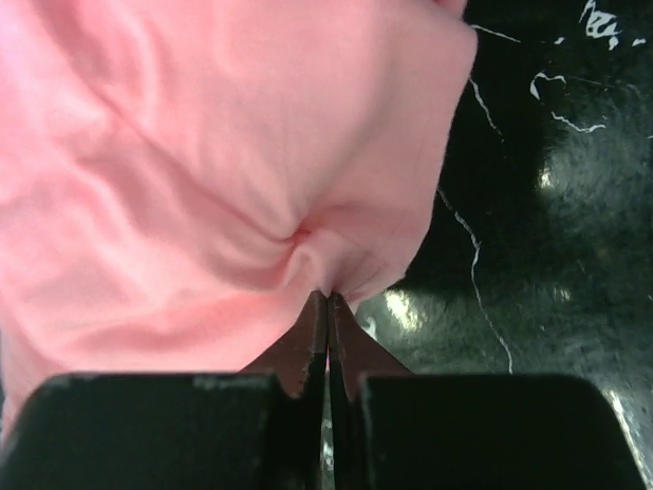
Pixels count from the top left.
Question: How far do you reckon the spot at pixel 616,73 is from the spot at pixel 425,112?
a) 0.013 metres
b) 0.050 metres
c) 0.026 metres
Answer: b

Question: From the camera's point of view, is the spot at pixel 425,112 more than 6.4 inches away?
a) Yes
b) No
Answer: b

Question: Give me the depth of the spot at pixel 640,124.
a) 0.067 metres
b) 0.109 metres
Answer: b

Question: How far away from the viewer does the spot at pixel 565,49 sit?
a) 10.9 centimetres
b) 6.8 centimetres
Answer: a

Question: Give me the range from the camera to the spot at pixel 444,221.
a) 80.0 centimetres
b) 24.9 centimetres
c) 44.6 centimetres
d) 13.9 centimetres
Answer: d

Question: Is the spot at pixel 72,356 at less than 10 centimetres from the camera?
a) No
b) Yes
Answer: a

